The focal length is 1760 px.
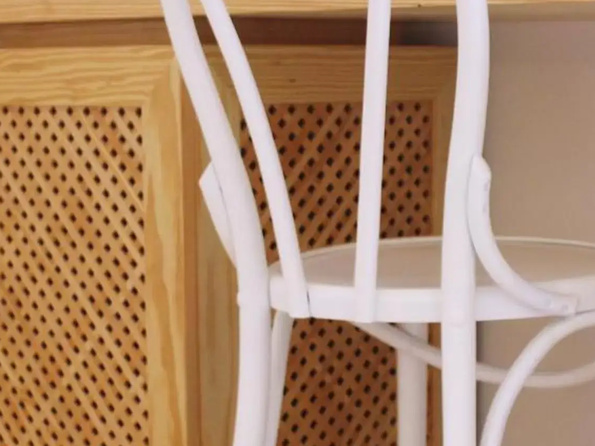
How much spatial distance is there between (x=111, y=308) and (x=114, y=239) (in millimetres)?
85

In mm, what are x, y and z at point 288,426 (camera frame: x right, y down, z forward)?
(-11, 252, 2178)

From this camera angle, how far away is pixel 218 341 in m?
2.11

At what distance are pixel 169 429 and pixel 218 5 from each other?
2.03ft

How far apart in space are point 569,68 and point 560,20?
70 millimetres

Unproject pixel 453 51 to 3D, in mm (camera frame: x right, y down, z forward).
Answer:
(205, -225, 2305)

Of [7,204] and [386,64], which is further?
[7,204]

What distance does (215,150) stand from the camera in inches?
68.6

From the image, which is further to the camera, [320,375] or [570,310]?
[320,375]

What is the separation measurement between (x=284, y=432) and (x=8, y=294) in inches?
16.5

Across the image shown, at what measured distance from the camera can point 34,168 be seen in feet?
7.42

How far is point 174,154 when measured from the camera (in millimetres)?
2068

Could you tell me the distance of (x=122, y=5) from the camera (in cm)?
207

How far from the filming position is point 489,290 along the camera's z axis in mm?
1664

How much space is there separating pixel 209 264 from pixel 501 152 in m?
0.50

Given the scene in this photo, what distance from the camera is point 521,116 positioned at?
2.35 m

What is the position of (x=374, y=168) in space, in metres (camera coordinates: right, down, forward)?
(0.07, -0.05, 1.63)

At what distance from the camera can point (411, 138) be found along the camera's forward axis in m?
2.27

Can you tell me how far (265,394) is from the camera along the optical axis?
1.78m

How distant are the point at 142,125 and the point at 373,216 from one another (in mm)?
547

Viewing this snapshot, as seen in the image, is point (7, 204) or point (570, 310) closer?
point (570, 310)
